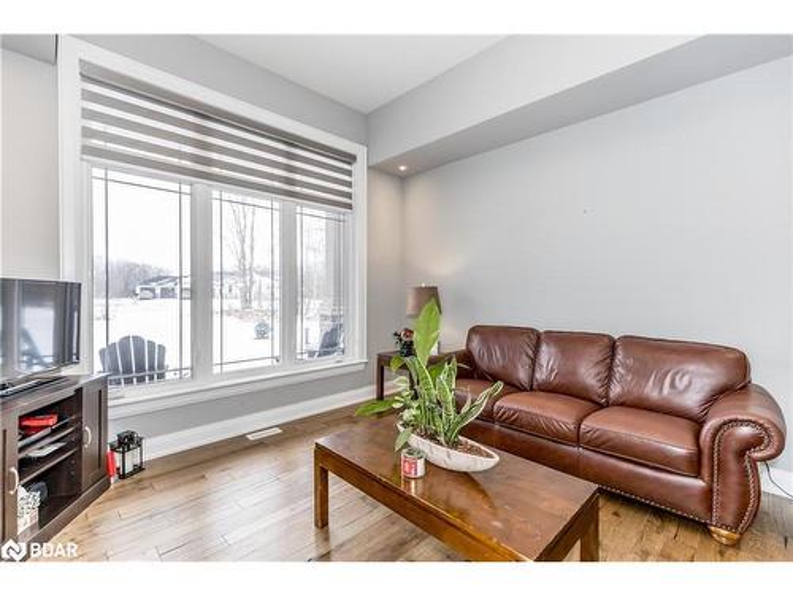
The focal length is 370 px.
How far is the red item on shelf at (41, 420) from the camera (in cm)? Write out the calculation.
Edge pixels: (19, 423), (58, 419)
Actual span ≈ 18.6 cm
Span in pixels = √((58 − 19)² + (423 − 419)²) = 39 px
Distance from the camera = focal length × actual span / span in pixels = 370 × 18.6 / 39 = 176.5 cm
